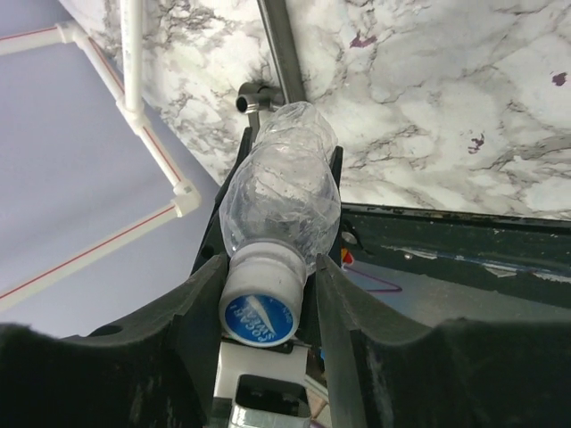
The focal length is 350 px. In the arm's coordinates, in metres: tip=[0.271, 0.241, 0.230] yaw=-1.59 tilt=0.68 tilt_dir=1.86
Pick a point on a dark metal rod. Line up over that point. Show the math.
Dark metal rod: at (282, 53)
Where the gripper would land: (474, 18)
Offset right in the image ≈ -0.149 m
Offset up in the image ≈ -0.077 m
Image right, in the arm's axes = (cos(yaw), sin(yaw)) = (cos(-1.59), sin(-1.59)) = (-0.019, -1.000)
Image up, in the arm's axes = (-sin(yaw), cos(yaw)) = (1.000, -0.019)
Move = offset right × image right + offset up × image up = -0.149 × (-0.019, -1.000) + (-0.077) × (1.000, -0.019) = (-0.074, 0.150) m
Goal = tip + move = (0.271, 0.241) + (-0.074, 0.150) = (0.197, 0.391) m
Length of the move = √((-0.074)² + 0.150²) = 0.167 m
Lined up to begin with (within 0.02 m)? 0.167 ≥ 0.02, so no
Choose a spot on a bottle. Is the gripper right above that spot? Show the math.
Bottle: at (280, 207)
Where the gripper would land: (474, 18)
Offset right in the image ≈ -0.012 m
Offset up in the image ≈ 0.007 m (as if seen from straight overhead; perspective puts the point's pixel below the landing spot)
Image right, in the arm's axes = (cos(yaw), sin(yaw)) = (cos(-1.59), sin(-1.59)) = (-0.019, -1.000)
Image up, in the arm's axes = (-sin(yaw), cos(yaw)) = (1.000, -0.019)
Move = offset right × image right + offset up × image up = -0.012 × (-0.019, -1.000) + 0.007 × (1.000, -0.019) = (0.007, 0.012) m
Goal = tip + move = (0.271, 0.241) + (0.007, 0.012) = (0.278, 0.253) m
Length of the move = √(0.007² + 0.012²) = 0.014 m
Lined up (within 0.02 m)? 0.014 < 0.02, so yes
